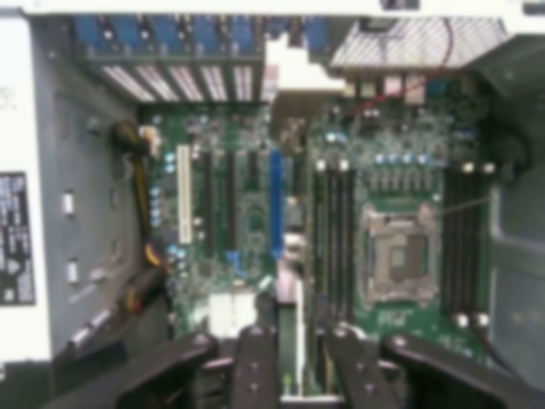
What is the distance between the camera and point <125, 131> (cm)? 23.1 cm.
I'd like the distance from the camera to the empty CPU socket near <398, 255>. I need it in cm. 31.6 cm.
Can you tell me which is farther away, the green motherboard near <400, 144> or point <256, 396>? The green motherboard near <400, 144>.
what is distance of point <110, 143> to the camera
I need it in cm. 24.2 cm.
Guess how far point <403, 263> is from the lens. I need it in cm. 31.7 cm.
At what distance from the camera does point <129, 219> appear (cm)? 27.6 cm.
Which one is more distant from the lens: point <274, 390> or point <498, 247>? Point <498, 247>.
